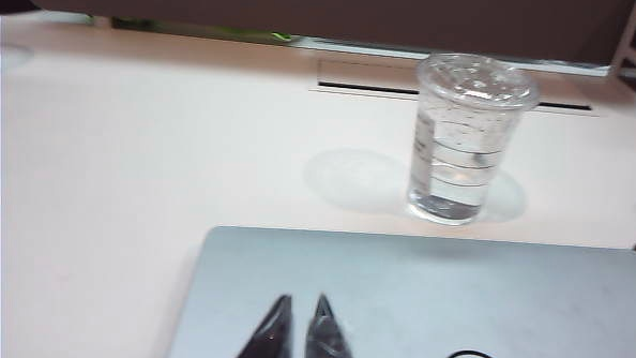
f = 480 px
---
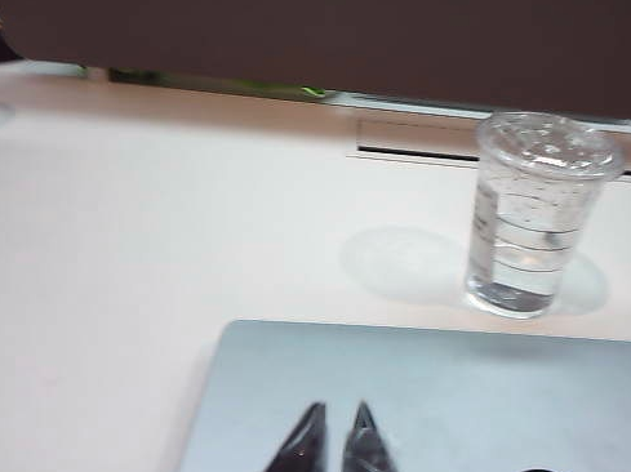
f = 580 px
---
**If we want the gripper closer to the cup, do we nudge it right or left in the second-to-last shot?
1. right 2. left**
1.

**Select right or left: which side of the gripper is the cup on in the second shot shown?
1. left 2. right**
2.

